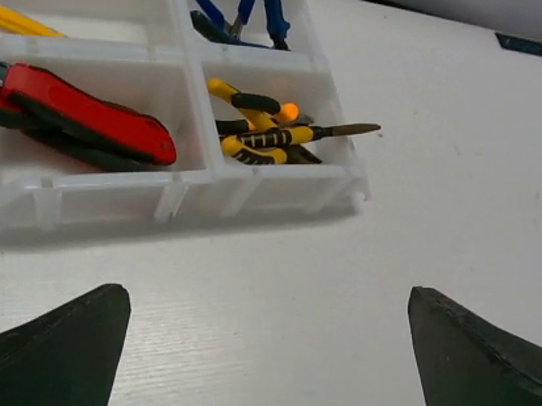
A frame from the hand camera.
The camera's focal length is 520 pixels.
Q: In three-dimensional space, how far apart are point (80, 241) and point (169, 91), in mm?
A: 148 mm
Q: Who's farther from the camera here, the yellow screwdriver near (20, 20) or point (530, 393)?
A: the yellow screwdriver near (20, 20)
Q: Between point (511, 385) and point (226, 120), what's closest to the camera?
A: point (511, 385)
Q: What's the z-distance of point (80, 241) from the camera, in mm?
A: 420 mm
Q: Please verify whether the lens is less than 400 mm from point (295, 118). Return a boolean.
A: false
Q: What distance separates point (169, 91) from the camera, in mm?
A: 456 mm
